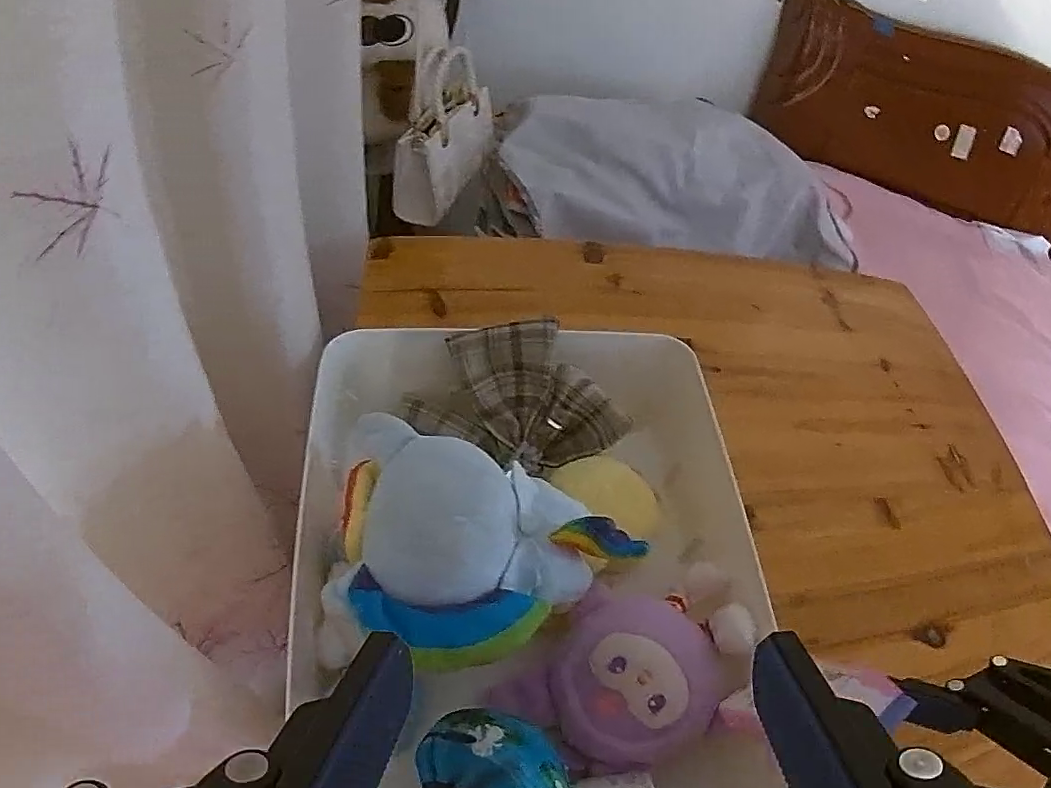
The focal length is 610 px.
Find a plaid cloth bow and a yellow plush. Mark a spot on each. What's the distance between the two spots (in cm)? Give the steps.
Plaid cloth bow: at (522, 408), depth ≈ 37.9 cm
Yellow plush: at (605, 485), depth ≈ 37.1 cm
Gap across the image ≈ 7.0 cm
Depth gap = 37.9 - 37.1 = 0.8 cm
Straight-line distance = √(gap across the image² + depth gap²) = √(7.0² + 0.8²) = 7.0 cm
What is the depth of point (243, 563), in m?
0.392
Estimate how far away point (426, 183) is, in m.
0.703
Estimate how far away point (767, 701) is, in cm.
10.8
